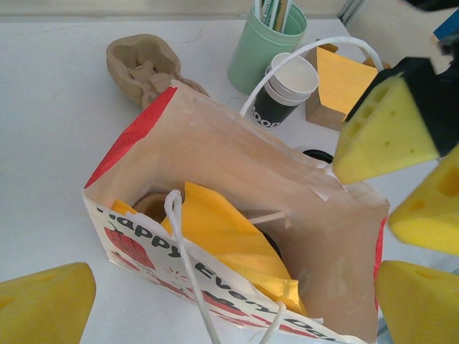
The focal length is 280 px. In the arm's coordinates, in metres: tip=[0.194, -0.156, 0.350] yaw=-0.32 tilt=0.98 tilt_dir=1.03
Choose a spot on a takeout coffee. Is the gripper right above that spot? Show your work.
Takeout coffee: at (287, 89)
Spot straight below the gripper: (159, 311)
Offset right in the picture: about 0.155 m
Offset up in the picture: about 0.314 m
Picture right, in the arm's axes = (cos(yaw), sin(yaw)) = (cos(-0.32), sin(-0.32)) = (0.949, -0.315)
Picture up, in the arm's axes = (-sin(yaw), cos(yaw)) = (0.315, 0.949)
Move = offset right * picture right + offset up * picture up = 0.155 * (0.949, -0.315) + 0.314 * (0.315, 0.949) = (0.246, 0.249) m
Goal = tip + move = (0.194, -0.156) + (0.246, 0.249) = (0.440, 0.093) m
Length of the move = sqrt(0.246^2 + 0.249^2) = 0.350 m
Lined up (within 0.02 m)? 0.350 >= 0.02, so no
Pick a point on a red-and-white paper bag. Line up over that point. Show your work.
Red-and-white paper bag: at (237, 179)
Spot straight below the gripper: (159, 311)
Offset right in the picture: about 0.059 m
Offset up in the picture: about 0.128 m
Picture right, in the arm's axes = (cos(yaw), sin(yaw)) = (cos(-0.32), sin(-0.32)) = (0.949, -0.315)
Picture up, in the arm's axes = (-sin(yaw), cos(yaw)) = (0.315, 0.949)
Move = offset right * picture right + offset up * picture up = 0.059 * (0.949, -0.315) + 0.128 * (0.315, 0.949) = (0.096, 0.103) m
Goal = tip + move = (0.194, -0.156) + (0.096, 0.103) = (0.290, -0.053) m
Length of the move = sqrt(0.096^2 + 0.103^2) = 0.141 m
Lined up already (within 0.02 m)? 0.141 >= 0.02, so no
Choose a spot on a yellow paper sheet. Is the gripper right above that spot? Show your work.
Yellow paper sheet: at (222, 230)
Spot straight below the gripper: (159, 311)
Offset right in the picture: about 0.055 m
Offset up in the picture: about 0.082 m
Picture right, in the arm's axes = (cos(yaw), sin(yaw)) = (cos(-0.32), sin(-0.32)) = (0.949, -0.315)
Picture up, in the arm's axes = (-sin(yaw), cos(yaw)) = (0.315, 0.949)
Move = offset right * picture right + offset up * picture up = 0.055 * (0.949, -0.315) + 0.082 * (0.315, 0.949) = (0.078, 0.060) m
Goal = tip + move = (0.194, -0.156) + (0.078, 0.060) = (0.272, -0.096) m
Length of the move = sqrt(0.078^2 + 0.060^2) = 0.098 m
Lined up (within 0.02 m)? 0.098 >= 0.02, so no
